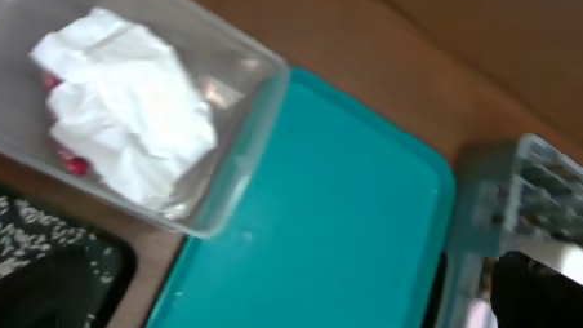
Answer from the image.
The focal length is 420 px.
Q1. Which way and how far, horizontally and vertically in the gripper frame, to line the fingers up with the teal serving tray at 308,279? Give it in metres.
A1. Right: 0.016 metres, down: 0.303 metres

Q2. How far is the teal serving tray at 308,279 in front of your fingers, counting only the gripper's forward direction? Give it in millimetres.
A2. 278 millimetres

